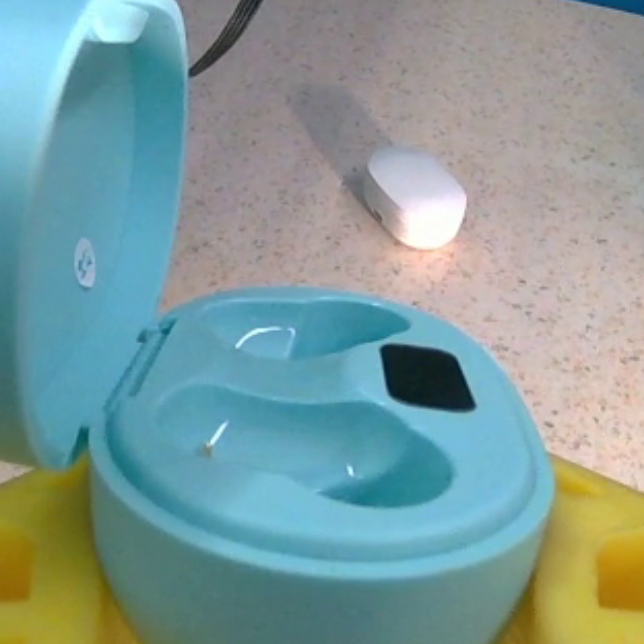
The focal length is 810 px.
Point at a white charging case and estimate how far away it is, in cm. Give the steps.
Position in the image: (413, 195)
Opposite edges: (375, 153), (450, 237)
Size in pixels = √((450 − 375)² + (237 − 153)²) = 113 px
Actual size ≈ 5.9 cm
Distance from the camera = focal length × actual size ÷ size in pixels = 810 × 5.9 ÷ 113 = 42.3 cm
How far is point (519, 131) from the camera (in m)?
0.493
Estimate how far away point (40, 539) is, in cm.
6.7
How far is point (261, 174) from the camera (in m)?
0.435
